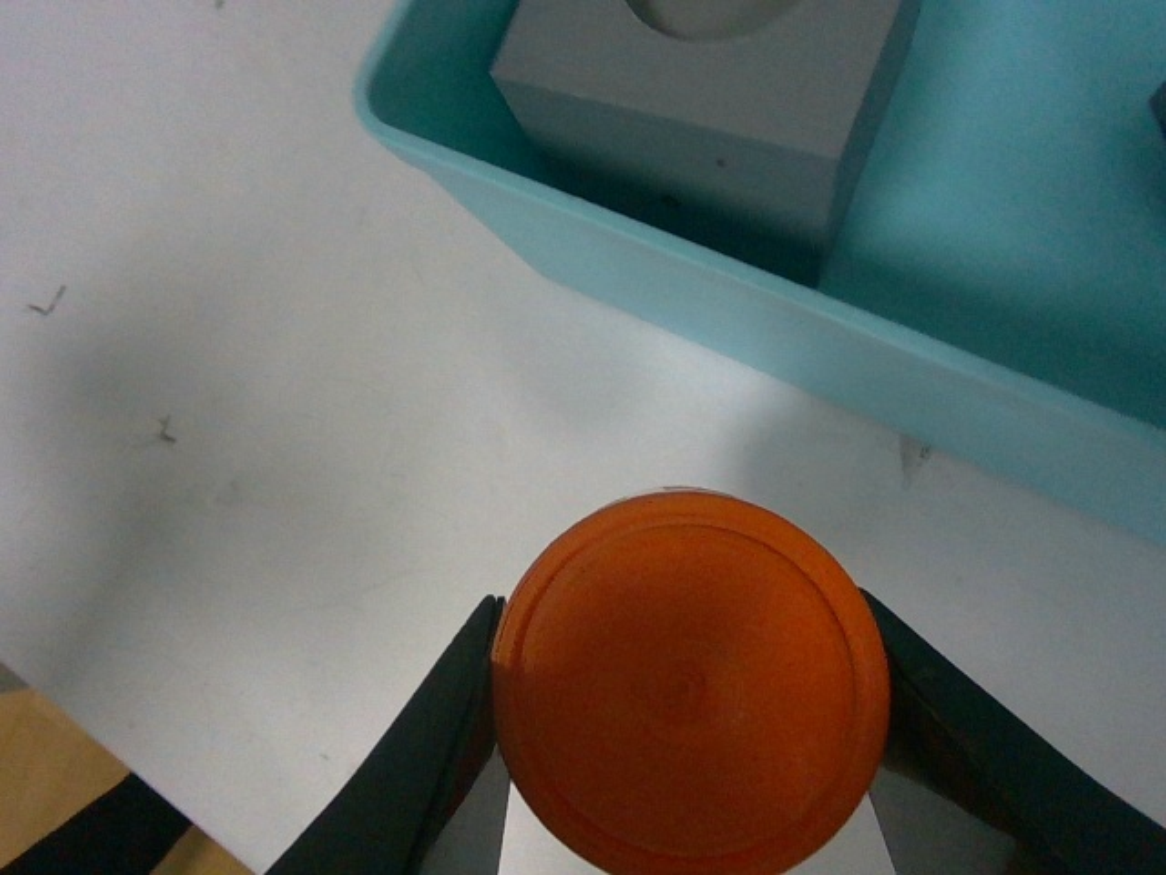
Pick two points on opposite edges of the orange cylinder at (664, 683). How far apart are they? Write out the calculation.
Actual size ≈ 4.5 cm
Edge pixels: (492, 683), (888, 683)
Size in pixels = 888 − 492 = 396 px
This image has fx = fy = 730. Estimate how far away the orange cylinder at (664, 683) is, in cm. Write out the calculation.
Distance = focal length × actual size / size in pixels = 730 × 4.5 / 396 = 8.3 cm
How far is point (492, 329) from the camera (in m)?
0.266
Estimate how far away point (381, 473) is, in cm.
26.8
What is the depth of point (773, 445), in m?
0.237
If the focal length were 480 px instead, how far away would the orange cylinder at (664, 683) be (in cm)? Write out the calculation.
Distance = focal length × actual size / size in pixels = 480 × 4.5 / 396 = 5.5 cm
